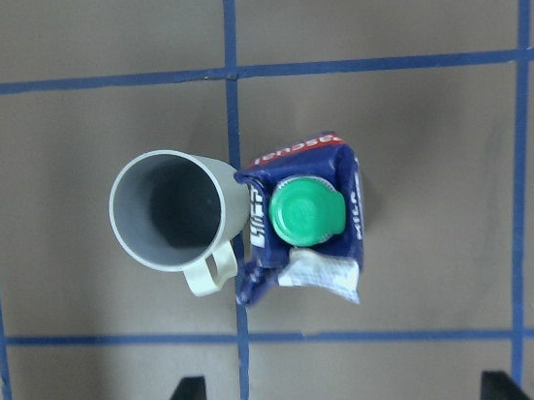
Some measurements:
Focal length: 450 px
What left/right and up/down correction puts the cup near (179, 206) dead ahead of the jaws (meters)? left 0.124, up 0.044
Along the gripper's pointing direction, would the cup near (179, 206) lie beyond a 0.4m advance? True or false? false
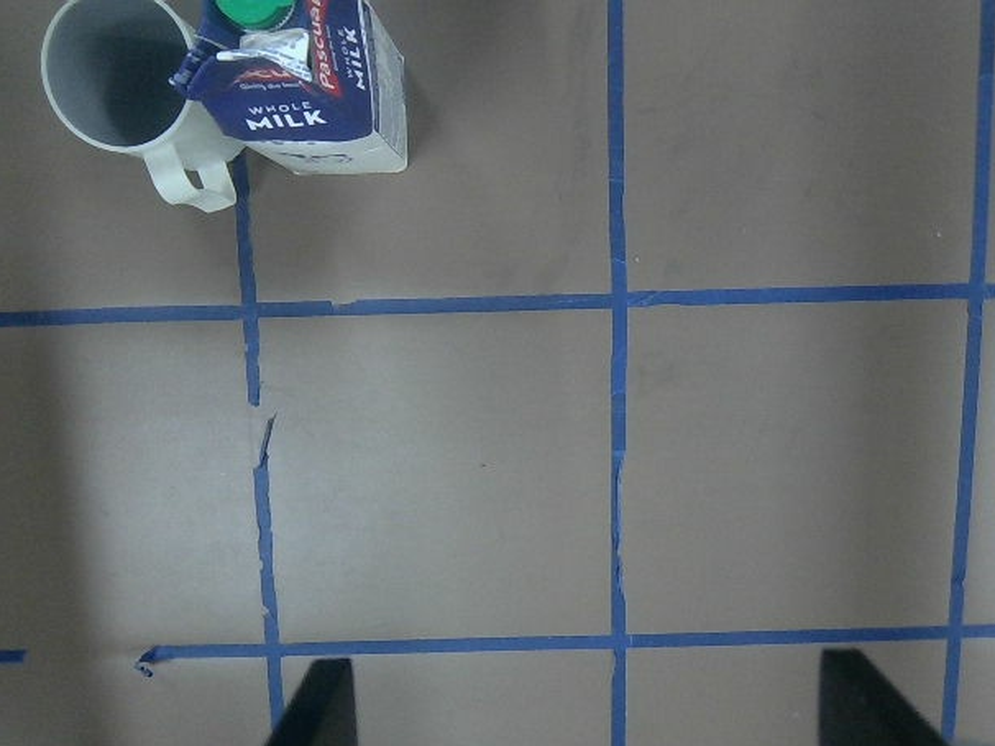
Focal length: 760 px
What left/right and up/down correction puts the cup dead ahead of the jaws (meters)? left 0.247, up 0.220
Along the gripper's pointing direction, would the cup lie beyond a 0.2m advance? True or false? true
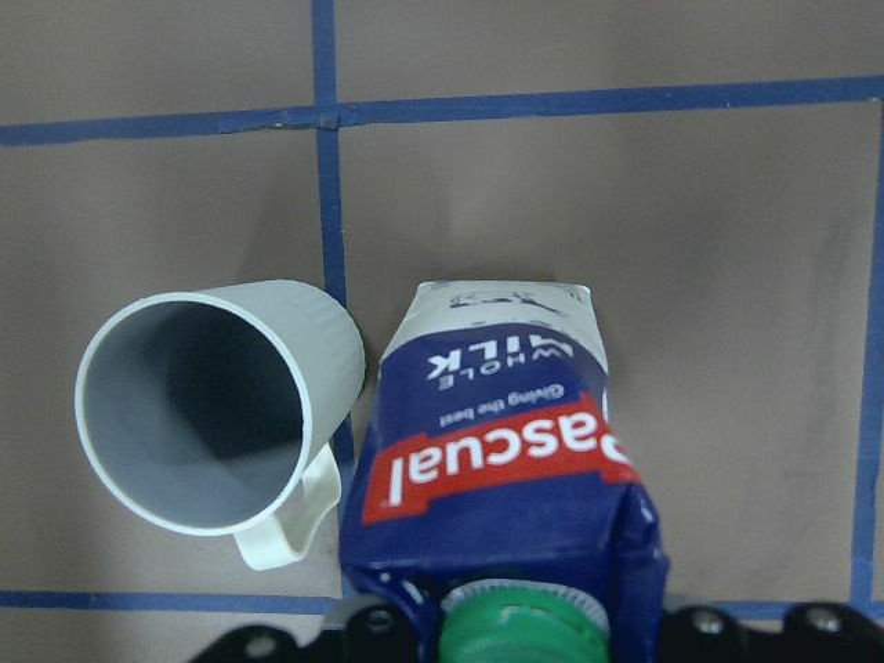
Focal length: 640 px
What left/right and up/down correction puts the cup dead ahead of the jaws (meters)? left 0.115, up 0.016
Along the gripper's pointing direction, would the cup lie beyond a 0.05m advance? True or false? true
